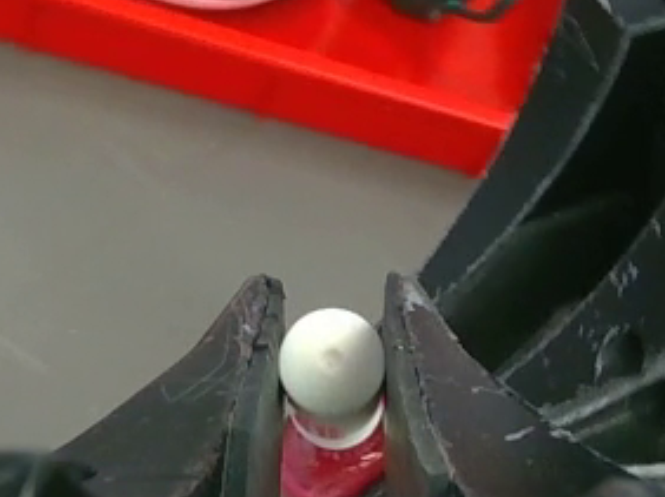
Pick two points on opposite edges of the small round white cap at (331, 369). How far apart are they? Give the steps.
Actual span ≈ 1.4 cm
Endpoints: (331, 309), (331, 418)
Span in pixels = 418 - 309 = 109 px
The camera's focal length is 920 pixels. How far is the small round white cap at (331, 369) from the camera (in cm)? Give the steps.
Distance from the camera = focal length × actual span / span in pixels = 920 × 1.4 / 109 = 11.8 cm
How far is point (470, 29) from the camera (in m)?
0.69
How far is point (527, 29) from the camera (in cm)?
70.5
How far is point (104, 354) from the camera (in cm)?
48.3
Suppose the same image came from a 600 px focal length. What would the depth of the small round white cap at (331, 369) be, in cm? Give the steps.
Distance from the camera = focal length × actual span / span in pixels = 600 × 1.4 / 109 = 7.7 cm
